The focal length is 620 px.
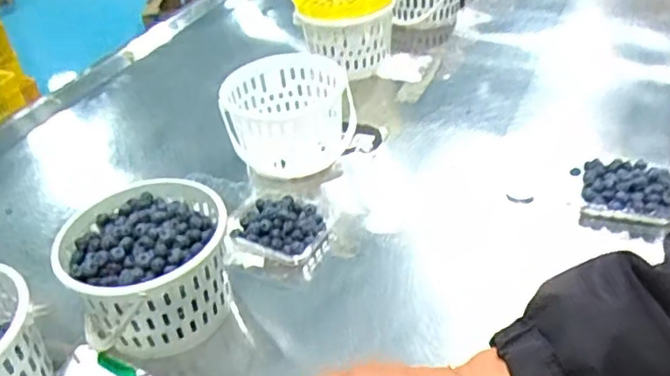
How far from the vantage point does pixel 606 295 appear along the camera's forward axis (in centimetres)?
39.0

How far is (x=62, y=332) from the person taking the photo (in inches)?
31.25

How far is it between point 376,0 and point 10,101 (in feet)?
5.951

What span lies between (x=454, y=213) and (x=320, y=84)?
427mm

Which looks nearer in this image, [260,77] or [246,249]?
[246,249]

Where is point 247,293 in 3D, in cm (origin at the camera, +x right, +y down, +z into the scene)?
(-10.2, 12.4, 72.9)

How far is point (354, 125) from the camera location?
3.318ft

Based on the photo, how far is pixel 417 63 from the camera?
1.183m

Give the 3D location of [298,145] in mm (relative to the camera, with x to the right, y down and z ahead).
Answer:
(-53, -62, 904)

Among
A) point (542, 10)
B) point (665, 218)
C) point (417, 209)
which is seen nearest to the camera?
point (665, 218)

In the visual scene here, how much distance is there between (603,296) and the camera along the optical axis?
390mm

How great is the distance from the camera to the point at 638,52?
1276 millimetres

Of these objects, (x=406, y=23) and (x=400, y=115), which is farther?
(x=406, y=23)

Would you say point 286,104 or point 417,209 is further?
point 417,209

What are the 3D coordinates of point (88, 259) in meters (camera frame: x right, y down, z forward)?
(-0.274, 0.079, 0.691)

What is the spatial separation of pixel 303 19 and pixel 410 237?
0.446 m

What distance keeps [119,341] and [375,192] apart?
19.66 inches

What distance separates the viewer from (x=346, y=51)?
1.138 meters

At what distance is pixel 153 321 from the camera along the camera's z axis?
0.644 metres

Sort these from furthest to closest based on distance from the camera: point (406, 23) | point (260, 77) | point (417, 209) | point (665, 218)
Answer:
point (406, 23) → point (417, 209) → point (260, 77) → point (665, 218)

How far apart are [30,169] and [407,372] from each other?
1023 millimetres

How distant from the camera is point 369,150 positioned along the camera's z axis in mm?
981

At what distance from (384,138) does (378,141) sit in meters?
0.015
